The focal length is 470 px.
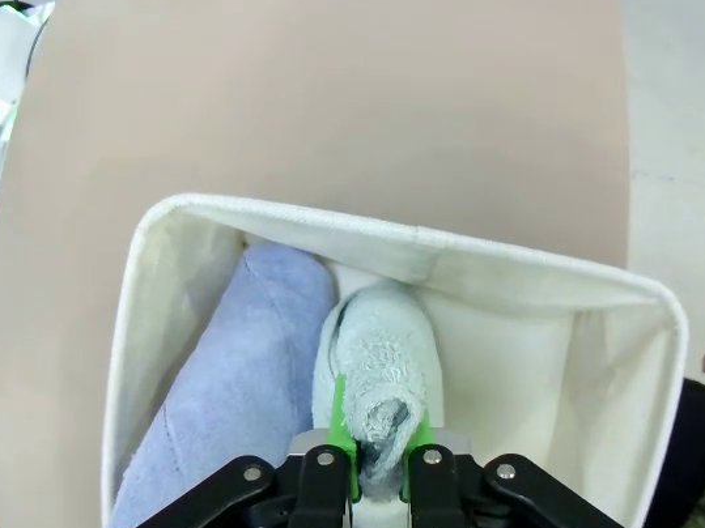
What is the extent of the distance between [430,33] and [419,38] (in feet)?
0.037

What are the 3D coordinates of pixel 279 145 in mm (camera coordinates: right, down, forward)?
(-58, -94, 366)

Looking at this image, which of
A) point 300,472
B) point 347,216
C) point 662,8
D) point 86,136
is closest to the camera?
point 300,472

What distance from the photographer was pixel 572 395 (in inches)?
11.43

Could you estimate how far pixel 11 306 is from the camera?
386 millimetres

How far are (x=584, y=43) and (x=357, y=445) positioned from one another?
383 mm

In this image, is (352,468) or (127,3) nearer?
(352,468)

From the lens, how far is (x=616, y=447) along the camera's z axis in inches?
8.68

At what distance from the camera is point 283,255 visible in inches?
12.09

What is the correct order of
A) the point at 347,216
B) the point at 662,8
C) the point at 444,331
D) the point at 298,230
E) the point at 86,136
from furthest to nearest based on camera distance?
the point at 662,8, the point at 86,136, the point at 444,331, the point at 298,230, the point at 347,216

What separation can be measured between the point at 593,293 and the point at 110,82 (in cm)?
43.7

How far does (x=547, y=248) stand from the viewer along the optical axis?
33.4 centimetres

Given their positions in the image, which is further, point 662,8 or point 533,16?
point 662,8

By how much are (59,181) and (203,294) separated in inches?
8.82

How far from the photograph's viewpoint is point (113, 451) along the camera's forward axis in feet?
0.714

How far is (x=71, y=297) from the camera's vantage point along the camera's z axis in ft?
1.238

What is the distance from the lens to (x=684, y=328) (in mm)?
190

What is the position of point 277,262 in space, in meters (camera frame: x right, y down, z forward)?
(-0.048, -0.001, 0.306)

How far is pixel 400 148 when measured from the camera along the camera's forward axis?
354mm

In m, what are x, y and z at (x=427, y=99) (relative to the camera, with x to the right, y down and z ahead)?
(0.058, -0.129, 0.355)

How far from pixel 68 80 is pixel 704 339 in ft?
4.997

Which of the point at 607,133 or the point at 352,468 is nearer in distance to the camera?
the point at 352,468

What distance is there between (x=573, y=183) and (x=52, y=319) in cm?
46.4
